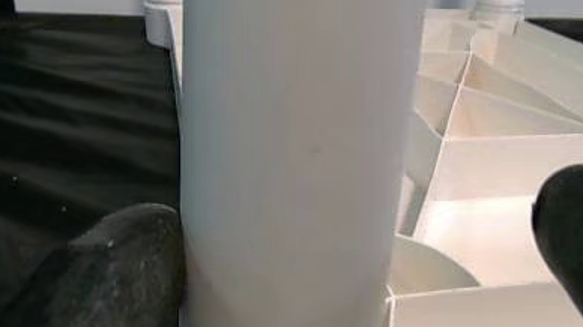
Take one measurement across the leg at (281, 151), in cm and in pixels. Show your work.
Physical size ≈ 3.3 cm
Edge pixels: (181, 143), (402, 161)
Size in pixels = √((402 - 181)² + (161 - 143)²) = 222 px
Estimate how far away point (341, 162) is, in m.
0.085
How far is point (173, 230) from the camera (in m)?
0.094
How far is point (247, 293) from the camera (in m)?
0.090
